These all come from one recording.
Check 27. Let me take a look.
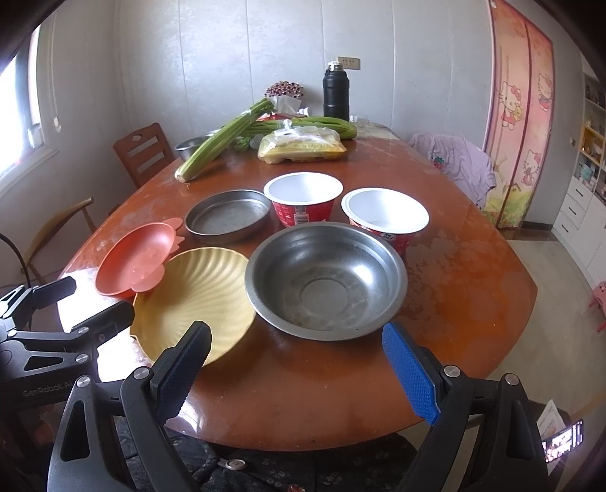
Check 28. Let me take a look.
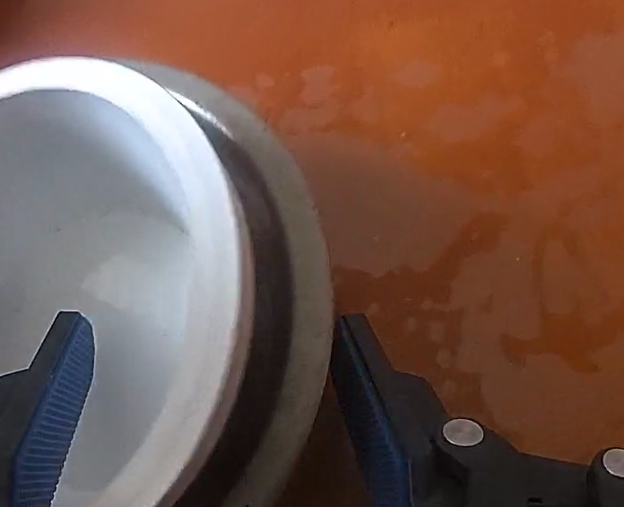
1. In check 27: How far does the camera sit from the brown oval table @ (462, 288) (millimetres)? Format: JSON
{"value_mm": 230}
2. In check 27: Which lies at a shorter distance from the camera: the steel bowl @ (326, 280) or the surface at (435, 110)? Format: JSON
{"value": "steel bowl @ (326, 280)"}
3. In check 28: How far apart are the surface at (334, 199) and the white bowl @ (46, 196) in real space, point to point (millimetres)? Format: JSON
{"value_mm": 81}
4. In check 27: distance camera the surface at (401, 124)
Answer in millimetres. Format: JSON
{"value_mm": 1118}
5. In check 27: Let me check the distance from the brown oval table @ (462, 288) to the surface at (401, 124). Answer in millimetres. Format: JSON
{"value_mm": 1283}
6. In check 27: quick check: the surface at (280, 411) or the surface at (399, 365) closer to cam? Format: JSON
{"value": "surface at (399, 365)"}
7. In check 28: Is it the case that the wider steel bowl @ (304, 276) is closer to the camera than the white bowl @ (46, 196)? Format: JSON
{"value": true}
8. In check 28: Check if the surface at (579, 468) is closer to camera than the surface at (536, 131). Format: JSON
{"value": true}
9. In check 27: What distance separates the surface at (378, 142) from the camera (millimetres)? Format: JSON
{"value_mm": 702}
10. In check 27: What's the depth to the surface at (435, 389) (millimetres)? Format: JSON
{"value_mm": 61}
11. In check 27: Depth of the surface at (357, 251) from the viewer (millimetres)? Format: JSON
{"value_mm": 248}
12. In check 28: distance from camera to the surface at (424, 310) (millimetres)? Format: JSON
{"value_mm": 145}
